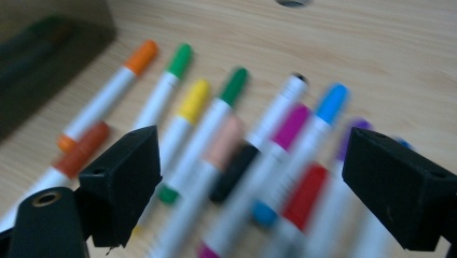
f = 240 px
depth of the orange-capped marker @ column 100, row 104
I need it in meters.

~0.201 meters.

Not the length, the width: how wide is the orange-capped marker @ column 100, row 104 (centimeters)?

~1.6 centimeters.

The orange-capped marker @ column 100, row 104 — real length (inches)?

~5.2 inches.

